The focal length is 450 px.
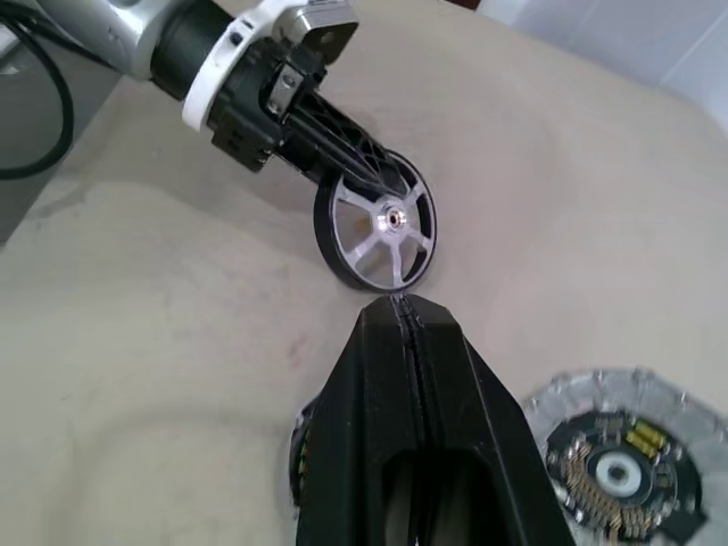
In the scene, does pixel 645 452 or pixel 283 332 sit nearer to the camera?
pixel 645 452

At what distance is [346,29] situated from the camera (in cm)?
22.6

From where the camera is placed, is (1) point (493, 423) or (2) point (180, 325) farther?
(2) point (180, 325)

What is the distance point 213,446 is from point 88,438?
49 mm

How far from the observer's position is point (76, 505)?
16.7 centimetres

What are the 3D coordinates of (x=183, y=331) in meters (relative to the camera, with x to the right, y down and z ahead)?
(-0.086, 0.029, 0.220)

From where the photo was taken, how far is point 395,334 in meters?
0.07

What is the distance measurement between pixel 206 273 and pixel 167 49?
0.361ft

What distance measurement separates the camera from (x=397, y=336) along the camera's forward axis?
0.07 metres

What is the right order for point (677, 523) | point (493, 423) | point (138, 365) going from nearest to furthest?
point (493, 423) < point (677, 523) < point (138, 365)

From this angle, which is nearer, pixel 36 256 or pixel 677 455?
pixel 677 455

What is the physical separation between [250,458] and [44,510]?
75 mm

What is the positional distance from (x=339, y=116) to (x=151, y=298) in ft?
0.43

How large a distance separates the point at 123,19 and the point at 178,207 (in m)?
0.10

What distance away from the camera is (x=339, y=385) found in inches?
2.67

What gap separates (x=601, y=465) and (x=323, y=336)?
141 millimetres

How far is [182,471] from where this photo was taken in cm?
18.3

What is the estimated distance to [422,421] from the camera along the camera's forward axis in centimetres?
6.2

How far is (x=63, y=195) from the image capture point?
0.25 meters

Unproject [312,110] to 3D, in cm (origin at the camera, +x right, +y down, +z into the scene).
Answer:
(-2.2, -7.6, 21.1)

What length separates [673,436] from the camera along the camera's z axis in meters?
0.18

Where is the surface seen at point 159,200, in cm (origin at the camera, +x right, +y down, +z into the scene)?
(-11.7, -4.2, 26.2)

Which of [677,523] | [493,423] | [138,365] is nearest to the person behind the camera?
[493,423]
